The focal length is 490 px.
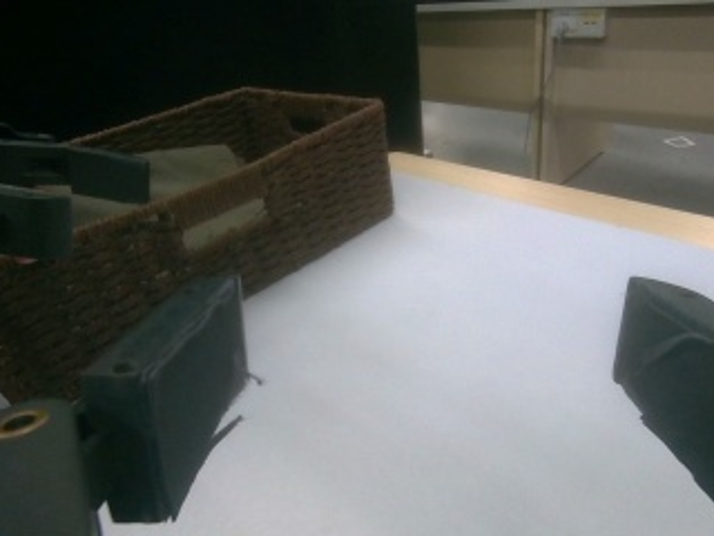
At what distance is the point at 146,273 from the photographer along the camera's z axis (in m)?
0.372

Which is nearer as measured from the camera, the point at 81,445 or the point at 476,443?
the point at 81,445

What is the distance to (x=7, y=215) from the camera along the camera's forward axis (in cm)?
17.5

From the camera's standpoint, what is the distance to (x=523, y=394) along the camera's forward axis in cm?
30.4

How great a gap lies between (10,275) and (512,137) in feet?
8.009

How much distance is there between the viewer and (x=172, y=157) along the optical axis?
593 mm

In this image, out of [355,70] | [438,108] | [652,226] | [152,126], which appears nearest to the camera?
[652,226]

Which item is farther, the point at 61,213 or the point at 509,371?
the point at 509,371

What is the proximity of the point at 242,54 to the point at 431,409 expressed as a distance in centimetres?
125.0

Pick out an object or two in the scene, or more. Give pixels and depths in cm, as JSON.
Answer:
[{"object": "basket", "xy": [248, 190], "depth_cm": 40.5}]

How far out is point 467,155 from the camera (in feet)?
7.677

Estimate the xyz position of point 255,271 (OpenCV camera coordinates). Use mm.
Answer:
(-90, 3, 441)

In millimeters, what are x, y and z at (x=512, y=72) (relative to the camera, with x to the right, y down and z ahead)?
(575, -722, 1756)

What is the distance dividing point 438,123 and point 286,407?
2.667 metres

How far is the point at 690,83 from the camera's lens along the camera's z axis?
1356 mm

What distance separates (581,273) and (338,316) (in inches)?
8.14

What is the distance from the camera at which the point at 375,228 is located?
20.29 inches

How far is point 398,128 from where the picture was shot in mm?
1576
